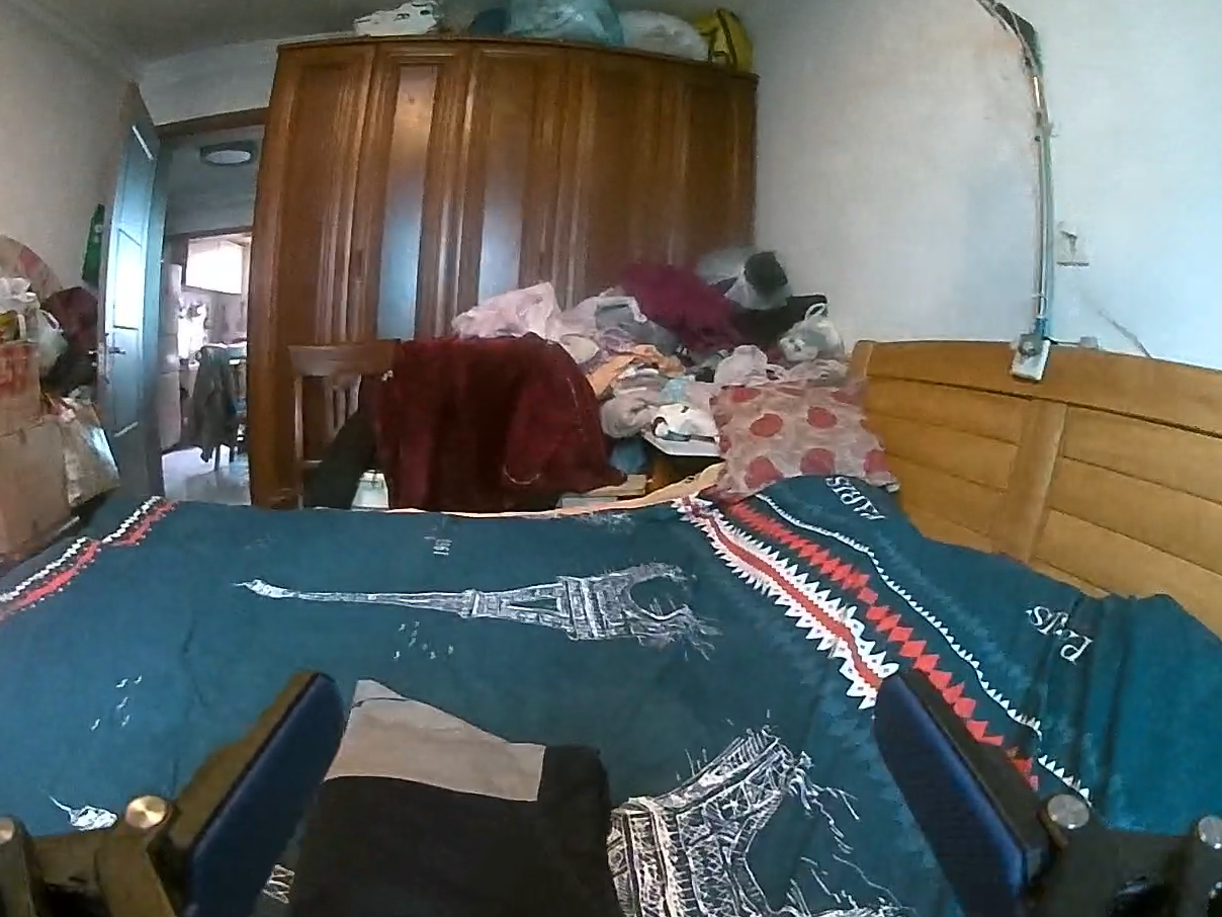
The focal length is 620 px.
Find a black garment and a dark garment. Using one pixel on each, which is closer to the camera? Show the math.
Black garment: pixel (417, 884), depth ≈ 41.1 cm
Dark garment: pixel (478, 422), depth ≈ 177.9 cm
Compare the depths: 41.1 < 177.9
Closer: black garment
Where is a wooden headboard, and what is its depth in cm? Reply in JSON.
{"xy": [1130, 445], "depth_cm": 76.1}
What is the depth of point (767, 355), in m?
1.855
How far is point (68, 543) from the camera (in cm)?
101.8
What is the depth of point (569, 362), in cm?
188.2
